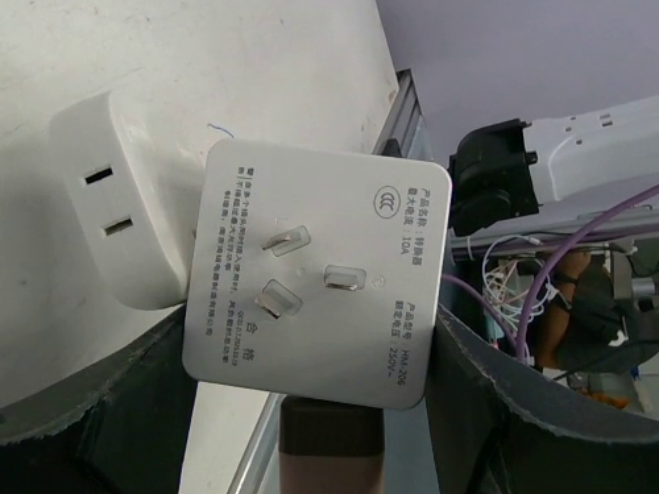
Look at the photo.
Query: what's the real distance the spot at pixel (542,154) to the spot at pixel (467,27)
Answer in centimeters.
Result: Somewhere around 33.9 centimeters.
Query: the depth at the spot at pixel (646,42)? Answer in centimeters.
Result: 63.4 centimeters.
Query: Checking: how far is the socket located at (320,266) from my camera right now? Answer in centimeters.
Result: Its depth is about 12.1 centimeters.
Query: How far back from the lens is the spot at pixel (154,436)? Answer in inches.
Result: Somewhere near 4.2 inches.
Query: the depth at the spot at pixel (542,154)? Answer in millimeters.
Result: Approximately 421 millimeters.
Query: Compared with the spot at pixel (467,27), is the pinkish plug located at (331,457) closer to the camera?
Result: Yes
